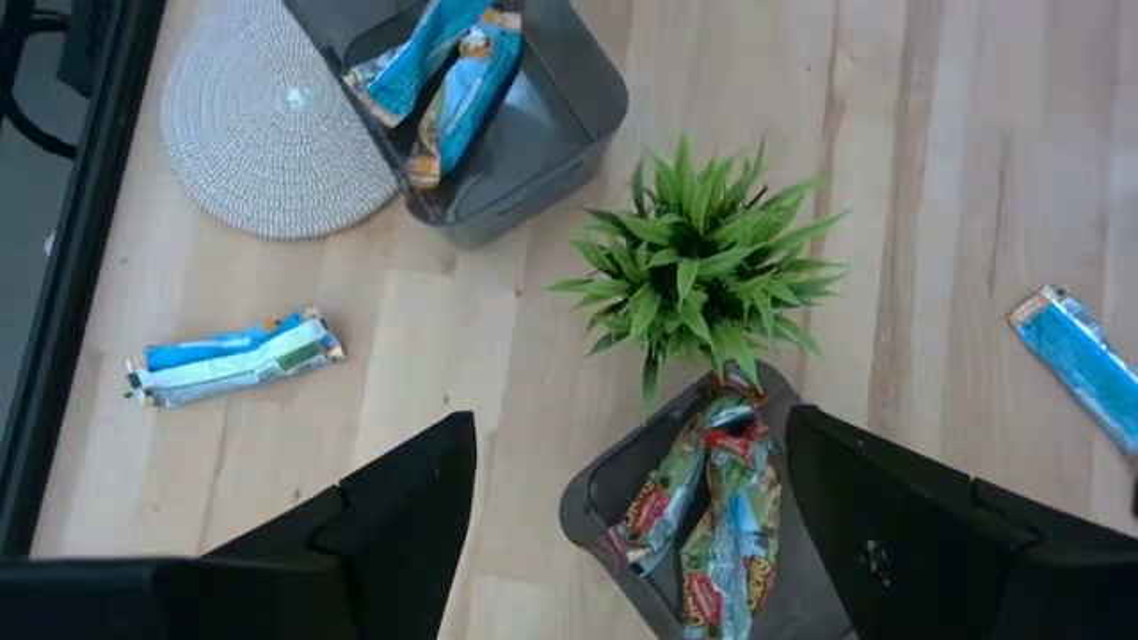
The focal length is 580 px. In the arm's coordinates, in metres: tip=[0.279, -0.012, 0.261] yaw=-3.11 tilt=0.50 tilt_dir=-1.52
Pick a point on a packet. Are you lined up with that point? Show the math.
Packet: pixel (480, 72)
Spot straight below the gripper: (595, 419)
Offset right in the image ~ -0.073 m
Offset up in the image ~ 0.224 m
Image right, in the arm's axes = (cos(yaw), sin(yaw)) = (cos(-3.11), sin(-3.11)) = (-1.000, -0.032)
Image up, in the arm's axes = (-sin(yaw), cos(yaw)) = (0.032, -1.000)
Move = offset right * image right + offset up * image up = -0.073 * (-1.000, -0.032) + 0.224 * (0.032, -1.000) = (0.080, -0.222) m
Goal = tip + move = (0.279, -0.012) + (0.080, -0.222) = (0.359, -0.234) m
Length of the move = sqrt(0.080**2 + (-0.222)**2) = 0.236 m
Lined up (within 0.02 m)? 0.236 >= 0.02, so no
